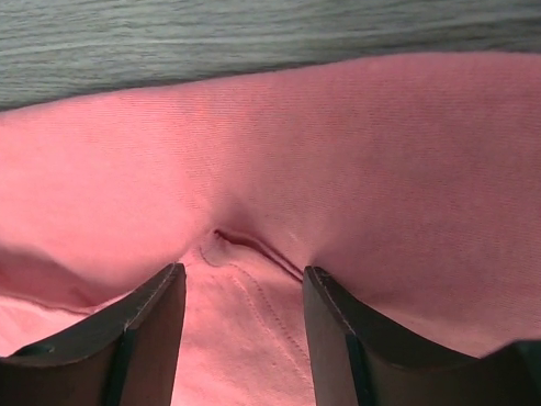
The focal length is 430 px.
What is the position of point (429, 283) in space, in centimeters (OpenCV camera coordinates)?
(4.5, 2.3, 12.3)

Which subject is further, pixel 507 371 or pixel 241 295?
pixel 241 295

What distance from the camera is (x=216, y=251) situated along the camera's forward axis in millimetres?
157

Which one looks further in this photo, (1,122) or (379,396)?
(1,122)

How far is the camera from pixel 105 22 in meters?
0.150

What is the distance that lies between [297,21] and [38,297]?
219 mm

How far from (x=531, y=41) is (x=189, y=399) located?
0.192m

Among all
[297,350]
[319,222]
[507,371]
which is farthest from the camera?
[297,350]

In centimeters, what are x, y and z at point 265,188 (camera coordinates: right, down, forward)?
(-0.2, -0.5, 14.0)

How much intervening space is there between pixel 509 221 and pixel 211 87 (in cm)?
9.1

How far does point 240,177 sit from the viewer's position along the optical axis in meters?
0.143

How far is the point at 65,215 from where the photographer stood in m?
0.209

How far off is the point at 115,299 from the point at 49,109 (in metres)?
0.098

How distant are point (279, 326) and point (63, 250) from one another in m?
0.135

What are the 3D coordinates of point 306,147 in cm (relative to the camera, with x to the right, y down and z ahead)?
(1.0, -1.6, 12.6)

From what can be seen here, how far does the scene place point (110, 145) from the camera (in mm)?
169

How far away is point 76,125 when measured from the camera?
17.4 cm

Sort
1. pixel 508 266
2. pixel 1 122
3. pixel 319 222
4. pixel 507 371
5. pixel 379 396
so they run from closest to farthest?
pixel 507 371 → pixel 379 396 → pixel 508 266 → pixel 319 222 → pixel 1 122

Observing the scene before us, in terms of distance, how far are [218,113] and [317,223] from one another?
0.046 m

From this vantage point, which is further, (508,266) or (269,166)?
(269,166)

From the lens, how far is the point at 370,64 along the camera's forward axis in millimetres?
107

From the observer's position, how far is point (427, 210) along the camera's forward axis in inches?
4.52

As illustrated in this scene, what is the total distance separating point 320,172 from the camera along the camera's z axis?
0.127 meters
